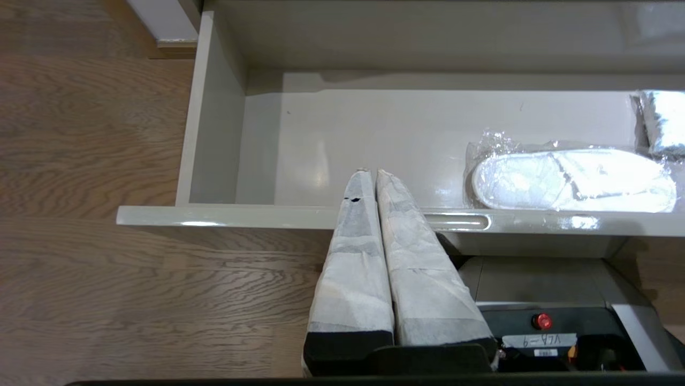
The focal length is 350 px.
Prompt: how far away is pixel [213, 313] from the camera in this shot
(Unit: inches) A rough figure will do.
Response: 35 inches

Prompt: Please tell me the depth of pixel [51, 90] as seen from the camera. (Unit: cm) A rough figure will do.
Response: 107 centimetres

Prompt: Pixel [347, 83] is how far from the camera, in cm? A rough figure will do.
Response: 59 centimetres

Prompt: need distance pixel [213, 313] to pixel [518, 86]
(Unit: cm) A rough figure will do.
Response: 84 centimetres

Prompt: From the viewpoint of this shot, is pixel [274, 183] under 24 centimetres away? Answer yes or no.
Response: No

